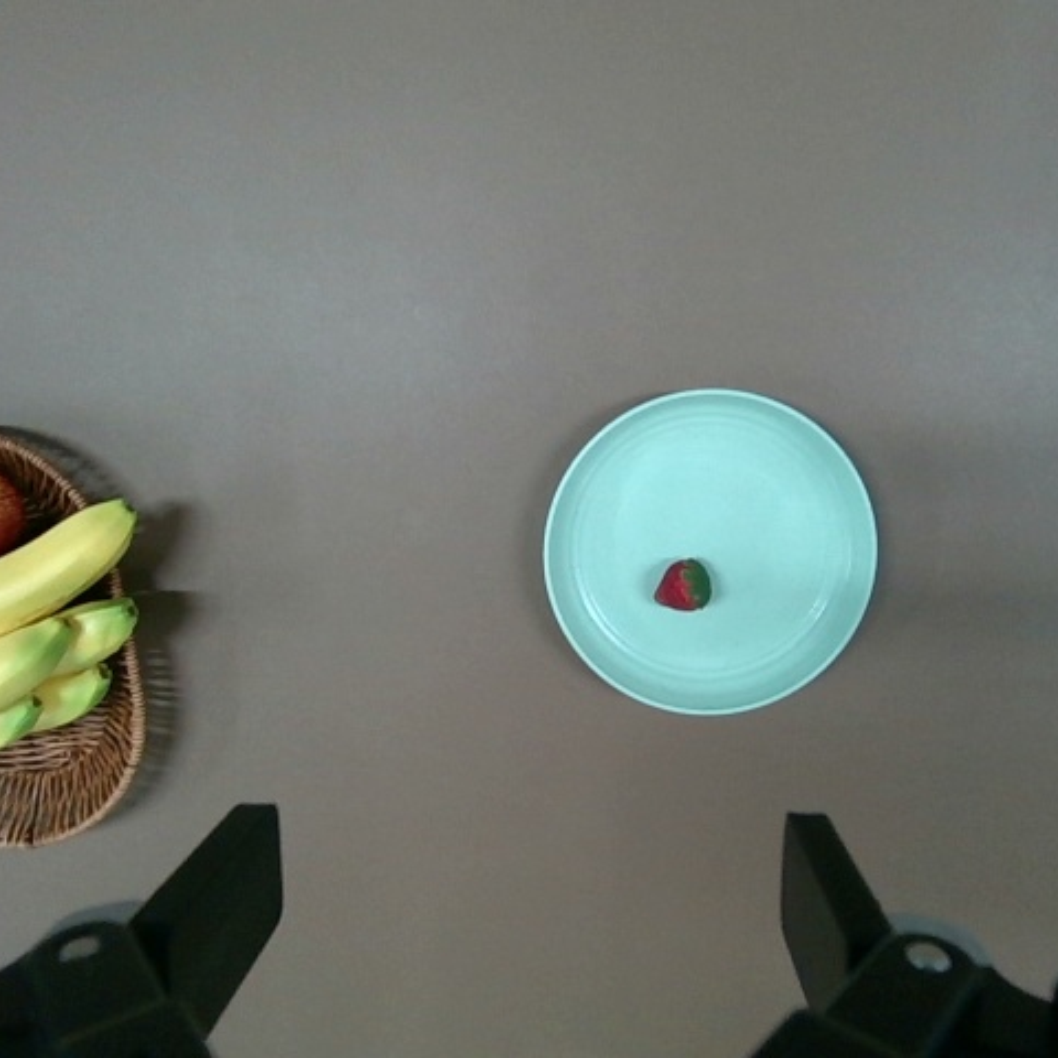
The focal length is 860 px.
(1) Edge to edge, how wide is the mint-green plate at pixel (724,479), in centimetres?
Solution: 19.8 cm
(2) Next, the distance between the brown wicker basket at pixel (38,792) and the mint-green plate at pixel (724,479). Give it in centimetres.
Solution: 50.4 cm
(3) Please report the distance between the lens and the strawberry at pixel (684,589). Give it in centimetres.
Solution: 50.4 cm
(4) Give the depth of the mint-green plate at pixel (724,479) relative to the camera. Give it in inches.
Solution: 20.5 in
